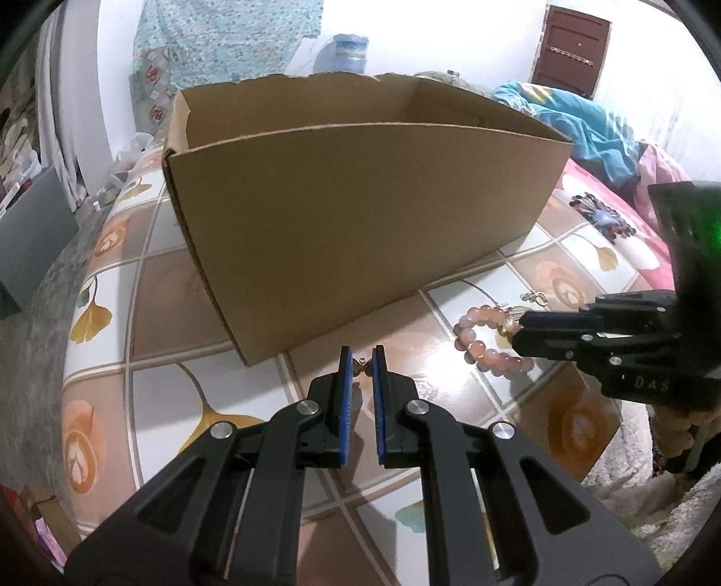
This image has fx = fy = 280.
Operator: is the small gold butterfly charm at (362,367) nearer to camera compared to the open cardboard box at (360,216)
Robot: no
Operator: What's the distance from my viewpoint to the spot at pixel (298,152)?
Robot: 2.6 inches
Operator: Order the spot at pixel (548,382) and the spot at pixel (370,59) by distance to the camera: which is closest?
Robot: the spot at pixel (548,382)
